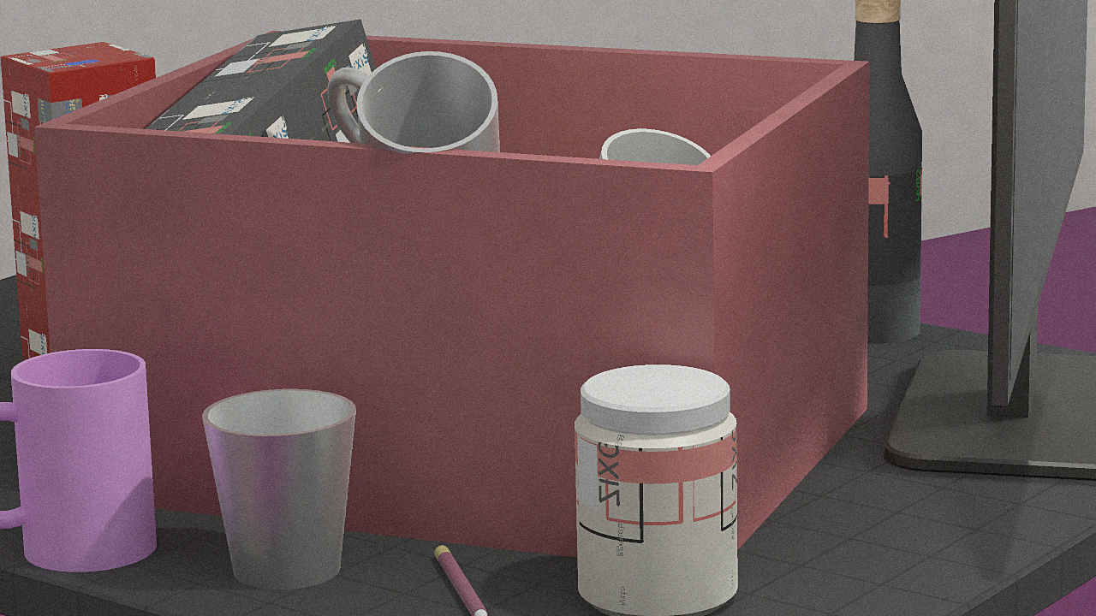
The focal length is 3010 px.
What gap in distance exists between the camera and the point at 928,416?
1.83 meters

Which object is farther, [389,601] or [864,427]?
[864,427]

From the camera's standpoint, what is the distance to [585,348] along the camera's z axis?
5.247 feet

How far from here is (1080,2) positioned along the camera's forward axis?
77.71 inches

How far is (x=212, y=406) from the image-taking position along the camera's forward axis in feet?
5.29

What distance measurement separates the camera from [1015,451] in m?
1.76

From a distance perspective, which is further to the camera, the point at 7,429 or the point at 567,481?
the point at 7,429

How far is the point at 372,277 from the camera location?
1635 millimetres

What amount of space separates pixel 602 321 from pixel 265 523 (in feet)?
0.68

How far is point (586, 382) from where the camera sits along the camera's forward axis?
155.0 cm

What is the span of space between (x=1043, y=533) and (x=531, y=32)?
367.1 cm

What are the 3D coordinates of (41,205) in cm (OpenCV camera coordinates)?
(-28.6, -5.8, 170.0)

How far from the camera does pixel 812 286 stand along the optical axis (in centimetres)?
173.6

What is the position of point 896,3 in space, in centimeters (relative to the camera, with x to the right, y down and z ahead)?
(22.7, -19.9, 196.8)

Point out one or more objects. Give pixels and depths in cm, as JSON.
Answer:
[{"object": "cup", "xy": [282, 482], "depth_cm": 157.3}]

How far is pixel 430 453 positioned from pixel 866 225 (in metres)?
0.34

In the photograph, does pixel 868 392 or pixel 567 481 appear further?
pixel 868 392

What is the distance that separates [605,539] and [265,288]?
260 millimetres
